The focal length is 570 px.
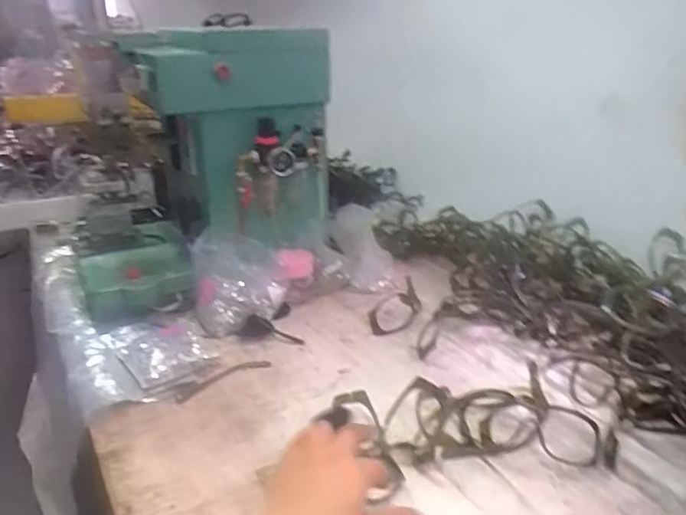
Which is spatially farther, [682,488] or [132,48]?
[132,48]

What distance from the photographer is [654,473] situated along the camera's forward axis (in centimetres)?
57.7

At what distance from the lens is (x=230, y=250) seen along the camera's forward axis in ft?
2.79

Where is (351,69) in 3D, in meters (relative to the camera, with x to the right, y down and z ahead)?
(0.018, -0.411, 1.250)

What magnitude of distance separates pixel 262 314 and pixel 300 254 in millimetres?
119

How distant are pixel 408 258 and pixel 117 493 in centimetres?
63.3

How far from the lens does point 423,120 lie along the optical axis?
1.50m

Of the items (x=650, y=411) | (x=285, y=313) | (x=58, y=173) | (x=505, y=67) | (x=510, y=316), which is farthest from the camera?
(x=505, y=67)

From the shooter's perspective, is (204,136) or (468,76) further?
(468,76)

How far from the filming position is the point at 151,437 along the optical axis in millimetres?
642

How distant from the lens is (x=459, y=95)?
1.47 meters

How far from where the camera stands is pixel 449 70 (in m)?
1.42

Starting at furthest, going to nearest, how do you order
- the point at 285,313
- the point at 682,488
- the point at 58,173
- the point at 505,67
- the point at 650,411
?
the point at 505,67 > the point at 58,173 > the point at 285,313 > the point at 650,411 > the point at 682,488

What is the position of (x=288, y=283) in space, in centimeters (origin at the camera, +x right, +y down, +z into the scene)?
(-8.7, 4.2, 90.8)

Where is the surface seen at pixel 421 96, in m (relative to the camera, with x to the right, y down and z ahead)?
(0.198, -0.407, 1.443)

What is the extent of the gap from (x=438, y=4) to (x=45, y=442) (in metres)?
1.16

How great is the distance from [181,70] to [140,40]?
2.68 inches

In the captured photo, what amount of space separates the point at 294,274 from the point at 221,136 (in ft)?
0.84

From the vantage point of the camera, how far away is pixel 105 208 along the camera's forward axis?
0.99m

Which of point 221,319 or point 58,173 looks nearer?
point 221,319

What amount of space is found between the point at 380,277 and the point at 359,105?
56.6 centimetres

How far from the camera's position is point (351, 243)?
3.389 feet

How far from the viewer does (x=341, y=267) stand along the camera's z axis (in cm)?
96.4
